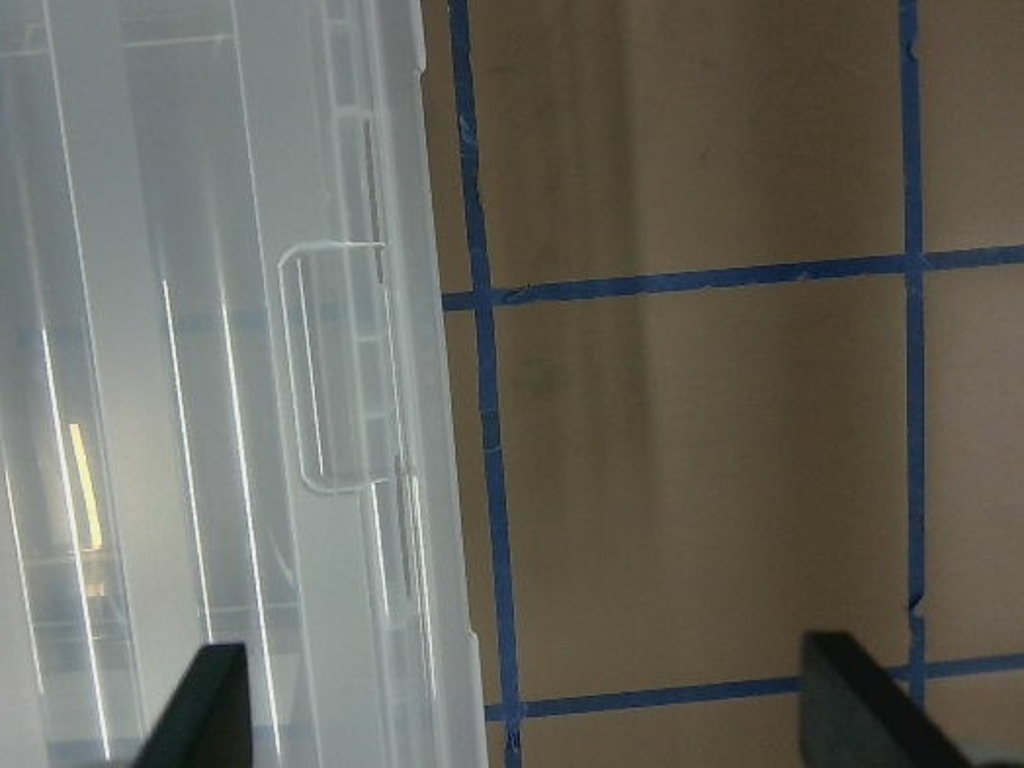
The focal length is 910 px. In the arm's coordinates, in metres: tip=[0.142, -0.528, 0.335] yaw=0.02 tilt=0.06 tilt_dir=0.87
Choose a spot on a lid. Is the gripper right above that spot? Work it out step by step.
Lid: pixel (118, 352)
Going straight down, the gripper lands at: (456, 400)
Gap right in the picture ≈ -0.172 m
Gap up in the picture ≈ 0.033 m
Picture right, in the arm's axes = (cos(yaw), sin(yaw)) = (cos(0.02), sin(0.02)) = (1.000, 0.020)
Picture up, in the arm's axes = (-sin(yaw), cos(yaw)) = (-0.020, 1.000)
Move = gap right × picture right + gap up × picture up = -0.172 × (1.000, 0.020) + 0.033 × (-0.020, 1.000) = (-0.173, 0.030) m
New position = tip + move = (0.142, -0.528) + (-0.173, 0.030) = (-0.031, -0.498) m
Length of the move = √((-0.173)² + 0.030²) = 0.176 m
Lined up (within 0.02 m)? 0.176 ≥ 0.02, so no
